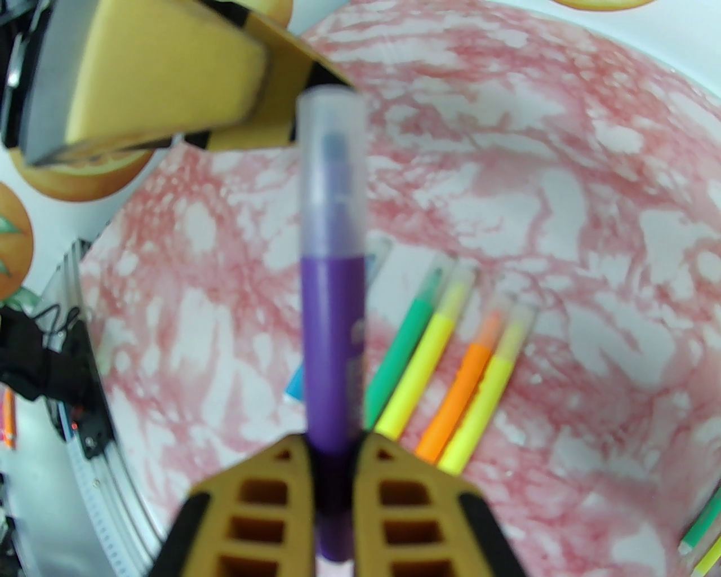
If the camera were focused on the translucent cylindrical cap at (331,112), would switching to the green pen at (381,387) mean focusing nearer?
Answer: no
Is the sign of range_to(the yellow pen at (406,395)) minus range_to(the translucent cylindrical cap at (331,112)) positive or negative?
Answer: positive
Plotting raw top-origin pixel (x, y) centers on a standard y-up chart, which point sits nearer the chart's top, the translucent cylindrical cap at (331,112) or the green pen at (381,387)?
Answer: the green pen
